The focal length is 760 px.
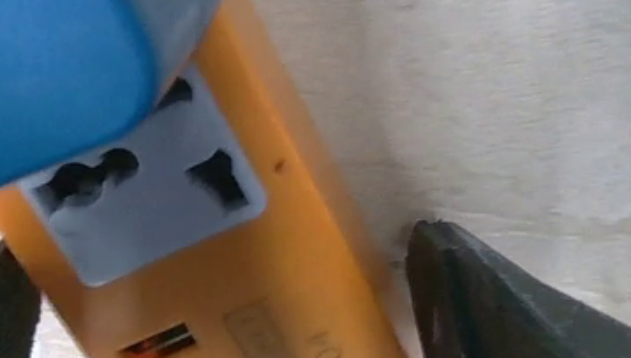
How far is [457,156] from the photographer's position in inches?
5.91

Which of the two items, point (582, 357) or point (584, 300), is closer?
point (582, 357)

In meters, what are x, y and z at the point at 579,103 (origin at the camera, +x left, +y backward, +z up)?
(-0.050, -0.147, 0.015)

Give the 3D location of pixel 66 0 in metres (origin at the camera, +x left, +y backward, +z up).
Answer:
(0.021, -0.062, 0.015)

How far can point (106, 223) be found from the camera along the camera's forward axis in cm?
11.5

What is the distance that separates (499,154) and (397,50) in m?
0.03

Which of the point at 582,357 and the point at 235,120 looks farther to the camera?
the point at 235,120

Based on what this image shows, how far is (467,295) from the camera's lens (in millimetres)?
130

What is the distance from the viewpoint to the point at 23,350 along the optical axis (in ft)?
0.45

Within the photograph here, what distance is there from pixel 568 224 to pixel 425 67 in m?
0.04

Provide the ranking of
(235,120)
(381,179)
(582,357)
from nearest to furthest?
(582,357) → (235,120) → (381,179)

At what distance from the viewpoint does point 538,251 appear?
0.525 feet

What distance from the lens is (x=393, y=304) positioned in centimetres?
16.2

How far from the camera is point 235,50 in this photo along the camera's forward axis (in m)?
0.10

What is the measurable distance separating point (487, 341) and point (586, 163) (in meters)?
0.05

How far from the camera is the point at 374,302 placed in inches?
5.04

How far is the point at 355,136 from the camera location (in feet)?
0.48

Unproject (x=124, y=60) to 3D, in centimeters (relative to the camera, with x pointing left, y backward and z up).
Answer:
(1.7, -6.5, 1.0)

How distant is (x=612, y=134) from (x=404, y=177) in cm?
4.1

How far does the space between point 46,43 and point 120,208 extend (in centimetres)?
5.4

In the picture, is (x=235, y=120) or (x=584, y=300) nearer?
(x=235, y=120)

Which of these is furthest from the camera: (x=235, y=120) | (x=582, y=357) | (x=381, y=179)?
(x=381, y=179)
